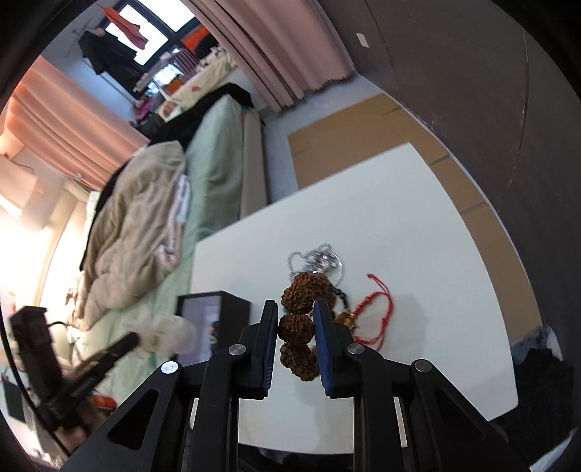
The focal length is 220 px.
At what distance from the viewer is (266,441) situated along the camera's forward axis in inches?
7.97

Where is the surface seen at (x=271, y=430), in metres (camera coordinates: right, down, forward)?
(-0.027, 0.222, 0.208)

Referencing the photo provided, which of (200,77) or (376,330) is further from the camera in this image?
(200,77)

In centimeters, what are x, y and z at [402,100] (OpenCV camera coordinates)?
(56.6, -77.6, 87.1)

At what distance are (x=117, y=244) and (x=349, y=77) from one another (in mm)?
1820

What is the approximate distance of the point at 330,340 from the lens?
8.1 centimetres

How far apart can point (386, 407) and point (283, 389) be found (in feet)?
0.742

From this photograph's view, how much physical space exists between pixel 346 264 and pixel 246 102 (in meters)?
1.351

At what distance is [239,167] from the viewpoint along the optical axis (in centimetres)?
81.4

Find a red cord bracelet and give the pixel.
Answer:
[378,316]

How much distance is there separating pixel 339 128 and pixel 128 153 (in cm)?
180.4

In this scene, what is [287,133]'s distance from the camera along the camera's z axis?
1.314 meters

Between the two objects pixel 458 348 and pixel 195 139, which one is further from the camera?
pixel 195 139

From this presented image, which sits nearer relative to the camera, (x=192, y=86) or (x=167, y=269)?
(x=167, y=269)

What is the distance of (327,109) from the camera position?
4.033 ft

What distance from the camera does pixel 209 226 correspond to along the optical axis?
21.04 inches

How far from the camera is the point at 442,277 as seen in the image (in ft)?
0.634

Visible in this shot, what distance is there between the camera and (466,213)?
581 millimetres
